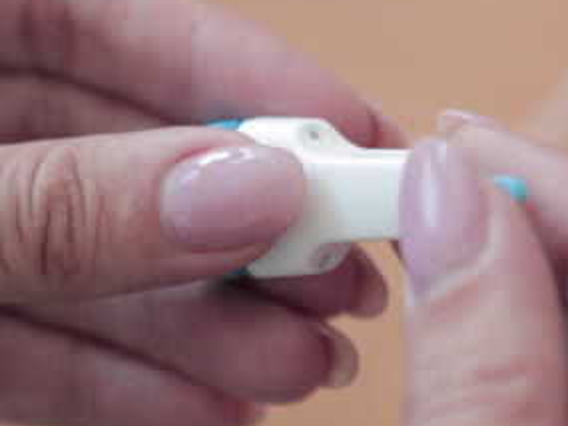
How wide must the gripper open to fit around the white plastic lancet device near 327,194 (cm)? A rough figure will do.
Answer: 2 cm
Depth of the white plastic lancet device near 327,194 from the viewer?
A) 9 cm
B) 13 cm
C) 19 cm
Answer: C
